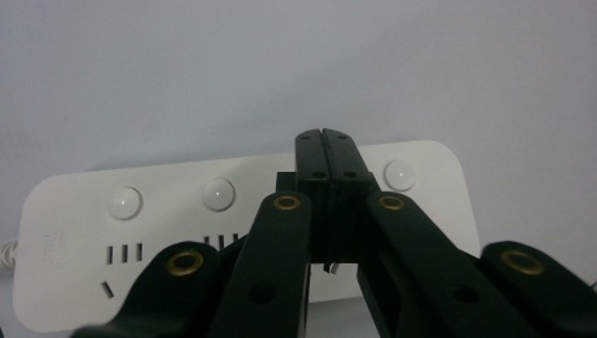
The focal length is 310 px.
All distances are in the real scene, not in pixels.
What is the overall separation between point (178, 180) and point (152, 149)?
0.158 ft

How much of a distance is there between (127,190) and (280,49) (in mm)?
123

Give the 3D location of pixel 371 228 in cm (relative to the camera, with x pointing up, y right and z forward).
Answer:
(-1.5, 1.8, 7.5)

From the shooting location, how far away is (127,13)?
0.658 ft

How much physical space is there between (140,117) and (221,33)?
0.075 meters

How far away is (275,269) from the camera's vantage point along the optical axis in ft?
0.186

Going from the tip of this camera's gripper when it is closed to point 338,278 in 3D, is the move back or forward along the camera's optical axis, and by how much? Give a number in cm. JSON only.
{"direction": "forward", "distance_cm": 2.5}

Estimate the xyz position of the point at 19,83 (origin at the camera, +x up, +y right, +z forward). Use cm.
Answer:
(5.3, -17.2, 18.7)

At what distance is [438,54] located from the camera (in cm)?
19.7

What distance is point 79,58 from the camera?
192mm

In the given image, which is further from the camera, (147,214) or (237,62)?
(237,62)

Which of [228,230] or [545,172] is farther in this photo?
[545,172]

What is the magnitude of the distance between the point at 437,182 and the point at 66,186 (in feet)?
0.565

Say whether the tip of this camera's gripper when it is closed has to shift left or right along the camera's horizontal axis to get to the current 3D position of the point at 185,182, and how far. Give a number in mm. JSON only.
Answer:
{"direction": "left", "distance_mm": 58}

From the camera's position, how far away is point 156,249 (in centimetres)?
13.5

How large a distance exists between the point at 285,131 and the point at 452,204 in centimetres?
9.7

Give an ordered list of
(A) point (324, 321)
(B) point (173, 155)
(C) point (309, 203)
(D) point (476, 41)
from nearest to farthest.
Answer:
(C) point (309, 203) < (A) point (324, 321) < (B) point (173, 155) < (D) point (476, 41)

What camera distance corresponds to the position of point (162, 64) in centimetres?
19.1

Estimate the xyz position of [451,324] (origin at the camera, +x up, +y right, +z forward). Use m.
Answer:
(-0.023, 0.023, 0.046)

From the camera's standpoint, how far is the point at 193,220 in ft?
0.454

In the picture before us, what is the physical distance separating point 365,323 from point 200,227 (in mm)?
96

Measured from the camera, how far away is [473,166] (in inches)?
7.05

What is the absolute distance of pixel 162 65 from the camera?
7.53 inches

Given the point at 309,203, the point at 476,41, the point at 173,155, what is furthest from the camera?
the point at 476,41

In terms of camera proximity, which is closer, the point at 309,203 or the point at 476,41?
the point at 309,203

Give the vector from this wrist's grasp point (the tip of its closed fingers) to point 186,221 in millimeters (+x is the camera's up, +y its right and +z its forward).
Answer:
(-28, -55, 30)

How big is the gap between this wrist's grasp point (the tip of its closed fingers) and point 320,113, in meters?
0.083
